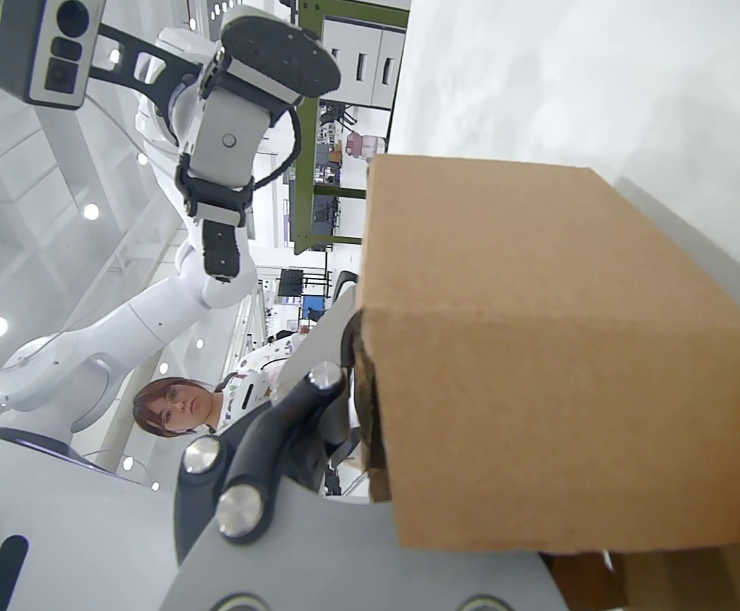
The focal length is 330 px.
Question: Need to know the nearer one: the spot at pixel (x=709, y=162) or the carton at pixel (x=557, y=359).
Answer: That's the carton at pixel (x=557, y=359).

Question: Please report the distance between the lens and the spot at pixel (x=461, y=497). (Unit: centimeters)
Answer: 5.8 centimeters, roughly.

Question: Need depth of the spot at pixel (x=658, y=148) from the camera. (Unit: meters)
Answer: About 0.098 meters from the camera.

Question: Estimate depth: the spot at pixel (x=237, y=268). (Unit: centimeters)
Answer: The spot at pixel (x=237, y=268) sits about 19.5 centimeters away.

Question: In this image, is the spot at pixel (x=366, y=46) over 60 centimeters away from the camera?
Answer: Yep

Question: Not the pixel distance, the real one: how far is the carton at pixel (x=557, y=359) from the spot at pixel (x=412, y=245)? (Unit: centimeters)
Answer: Estimated: 3.8 centimeters.

